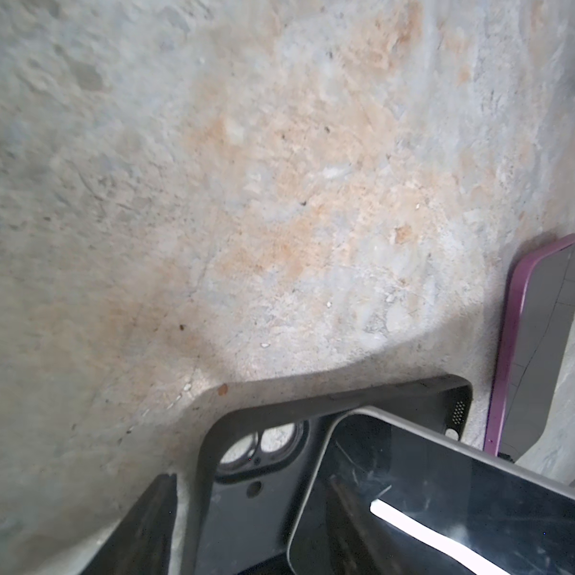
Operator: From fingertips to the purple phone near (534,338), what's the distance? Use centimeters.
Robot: 19.7 centimeters
